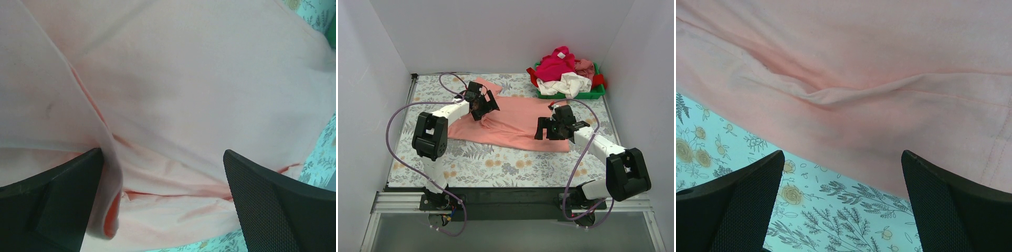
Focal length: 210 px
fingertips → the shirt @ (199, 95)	91 mm.
